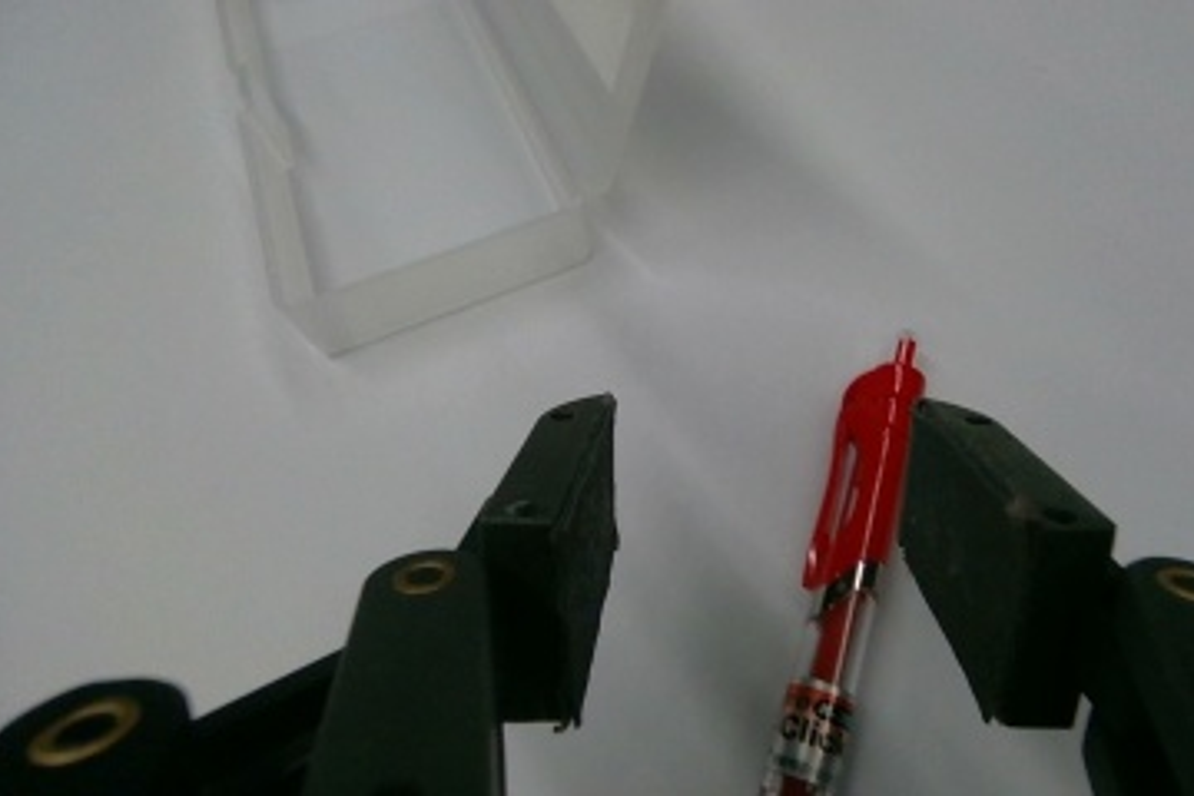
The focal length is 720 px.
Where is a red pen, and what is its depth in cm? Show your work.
Pixel: (857, 519)
Edges: (806, 559), (877, 575)
Apparent size = sqrt((877 - 806)^2 + (575 - 559)^2) = 73 px
Real size: about 1.3 cm
Depth = focal length * real size / apparent size = 720 * 1.3 / 73 = 12.8 cm
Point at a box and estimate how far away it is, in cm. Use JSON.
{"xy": [439, 111], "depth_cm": 21.5}
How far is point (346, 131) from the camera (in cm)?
21.4
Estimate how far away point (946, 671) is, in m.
0.129
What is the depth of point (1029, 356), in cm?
16.2
